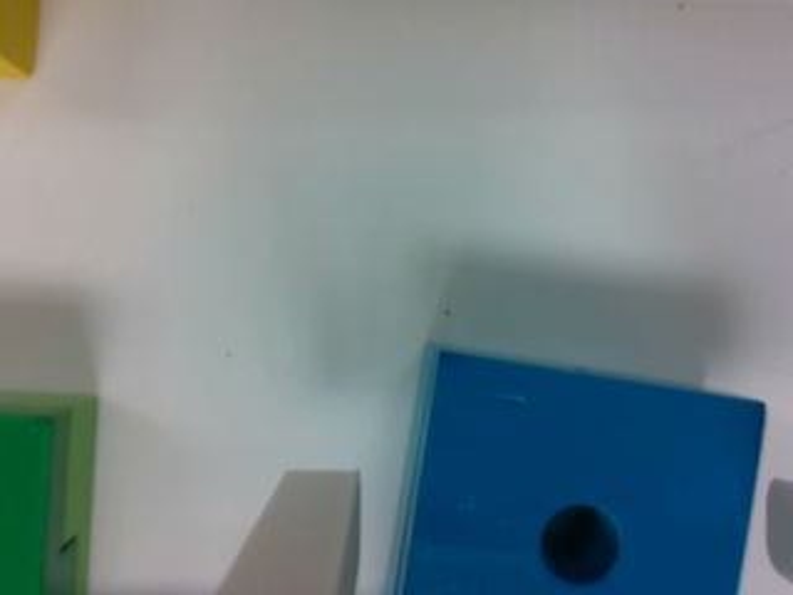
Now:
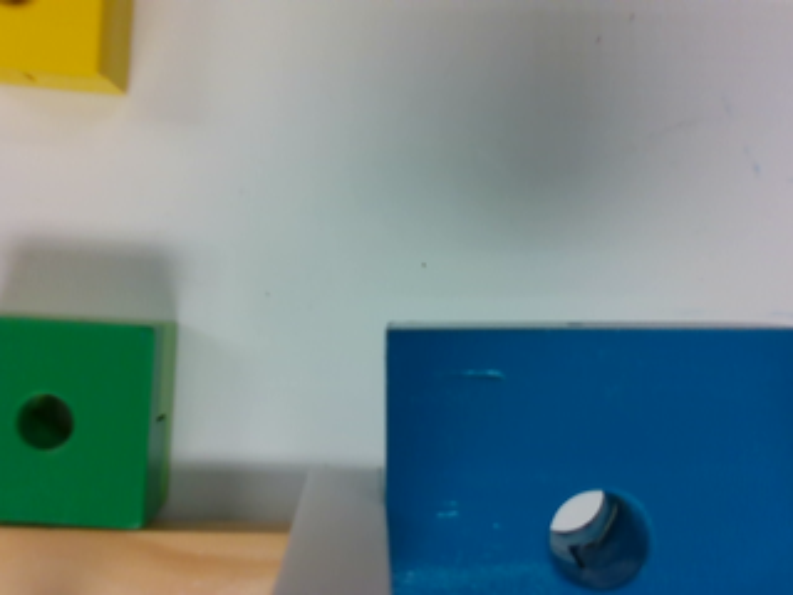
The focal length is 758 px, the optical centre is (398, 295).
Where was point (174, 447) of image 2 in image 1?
[92, 576]
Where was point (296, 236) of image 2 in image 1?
[269, 278]
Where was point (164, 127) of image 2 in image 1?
[85, 123]
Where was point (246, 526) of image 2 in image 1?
out of view
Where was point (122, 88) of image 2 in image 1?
[27, 70]
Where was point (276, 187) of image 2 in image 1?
[242, 208]
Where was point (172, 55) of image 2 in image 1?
[97, 22]
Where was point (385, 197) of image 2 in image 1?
[394, 224]
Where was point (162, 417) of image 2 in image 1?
[70, 543]
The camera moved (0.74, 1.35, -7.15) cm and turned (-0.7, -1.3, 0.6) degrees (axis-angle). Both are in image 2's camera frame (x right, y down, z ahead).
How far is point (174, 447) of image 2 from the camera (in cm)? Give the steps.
Match in image 1: (92, 576)
Lens distortion: small
With the camera's turn undone = (92, 576) rotated by (0.7, 1.3, -0.6) degrees = (116, 566)
Disparity in y = 566 - 447 = 119 px
Pixels from centre = 566 - 295 = 271 px
Depth = (focal length * move down - pixels from centre * move ahead) / disparity = (758 * 1.35 - 271 * (-7.15)) / 119 = (1023.3 - (-1937.65)) / 119 = 2960.95 / 119 = 24.9 cm
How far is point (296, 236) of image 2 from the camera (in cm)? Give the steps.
Match in image 1: (269, 278)
Lens distortion: small
With the camera's turn undone = (269, 278) rotated by (0.7, 1.3, -0.6) degrees = (286, 270)
Disparity in y = 270 - 236 = 34 px
Pixels from centre = 270 - 295 = -25 px
Depth = (focal length * move down - pixels from centre * move ahead) / disparity = (758 * 1.35 - (-25) * (-7.15)) / 34 = (1023.3 - 178.75) / 34 = 844.55 / 34 = 24.8 cm
